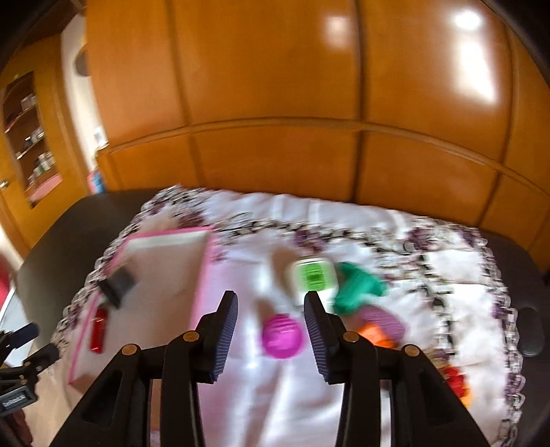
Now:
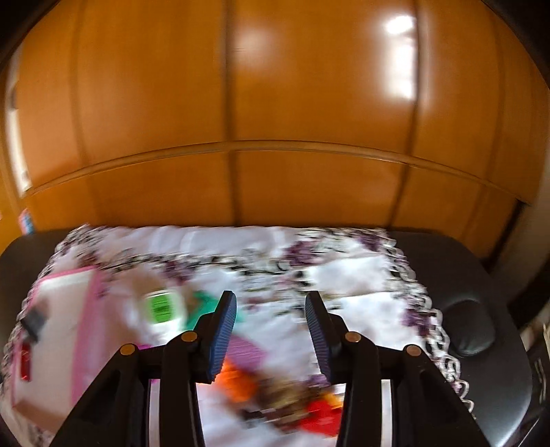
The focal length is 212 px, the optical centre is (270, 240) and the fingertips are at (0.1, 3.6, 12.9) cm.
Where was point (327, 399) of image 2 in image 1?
[453, 369]
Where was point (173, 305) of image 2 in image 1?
[326, 274]
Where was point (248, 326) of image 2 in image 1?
[386, 300]
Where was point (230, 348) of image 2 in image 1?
[380, 319]
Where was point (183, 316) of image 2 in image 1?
[336, 286]
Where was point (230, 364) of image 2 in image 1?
[383, 335]
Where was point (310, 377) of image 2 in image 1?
[433, 350]
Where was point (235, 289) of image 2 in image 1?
[371, 264]
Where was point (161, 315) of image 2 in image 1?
[315, 284]
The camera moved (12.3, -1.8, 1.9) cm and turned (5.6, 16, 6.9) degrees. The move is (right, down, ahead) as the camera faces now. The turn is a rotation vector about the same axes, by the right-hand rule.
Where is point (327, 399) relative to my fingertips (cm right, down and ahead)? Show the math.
In image 1: (453, 369)
Lens distortion: too large to triangulate
Estimated depth ≈ 16.2 cm
Right of the camera ≈ 5.7 cm
Down from the camera ≈ 15.9 cm
Offset = (right, down, depth) - fingertips = (5.7, 15.9, 16.2) - (0.1, 3.6, 12.9) = (5.6, 12.3, 3.3) cm
Between the fingers? no
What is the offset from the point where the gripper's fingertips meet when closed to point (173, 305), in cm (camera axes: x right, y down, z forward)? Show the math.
In image 1: (326, 274)
Lens distortion: too large to triangulate
Estimated depth ≈ 23.2 cm
Right of the camera ≈ -11.9 cm
Down from the camera ≈ 8.0 cm
Offset = (right, down, depth) - fingertips = (-11.9, 8.0, 23.2) - (0.1, 3.6, 12.9) = (-12.0, 4.4, 10.3) cm
Between the fingers? no
